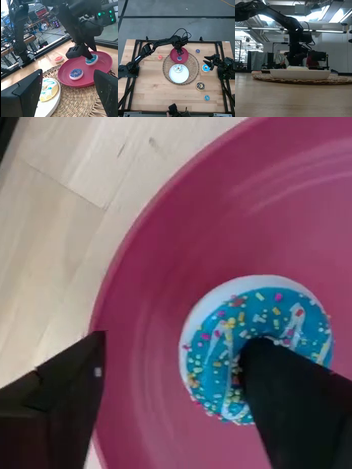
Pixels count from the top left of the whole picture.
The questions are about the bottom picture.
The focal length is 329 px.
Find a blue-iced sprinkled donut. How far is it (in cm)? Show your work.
Location: (223, 347)
Edges: (188, 389), (313, 296)
Apparent size = √((313 − 188)² + (389 − 296)²) = 156 px
Actual size ≈ 4.6 cm
Depth = focal length × actual size / apparent size = 329 × 4.6 / 156 = 9.7 cm
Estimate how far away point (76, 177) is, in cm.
13.6
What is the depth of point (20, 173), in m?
0.140
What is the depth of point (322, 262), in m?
0.115
